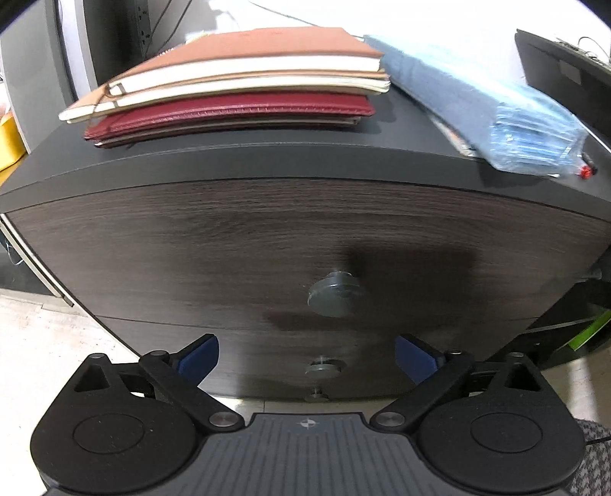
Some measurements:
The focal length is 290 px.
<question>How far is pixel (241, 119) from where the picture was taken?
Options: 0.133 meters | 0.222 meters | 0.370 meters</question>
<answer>0.133 meters</answer>
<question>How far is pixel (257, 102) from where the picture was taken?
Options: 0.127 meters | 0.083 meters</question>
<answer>0.127 meters</answer>
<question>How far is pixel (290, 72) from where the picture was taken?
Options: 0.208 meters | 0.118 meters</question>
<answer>0.118 meters</answer>
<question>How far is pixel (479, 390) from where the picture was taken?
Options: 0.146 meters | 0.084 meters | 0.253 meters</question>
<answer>0.084 meters</answer>
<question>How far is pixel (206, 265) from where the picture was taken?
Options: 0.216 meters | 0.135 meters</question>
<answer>0.216 meters</answer>
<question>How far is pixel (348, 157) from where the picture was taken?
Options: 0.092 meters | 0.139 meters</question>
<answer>0.139 meters</answer>
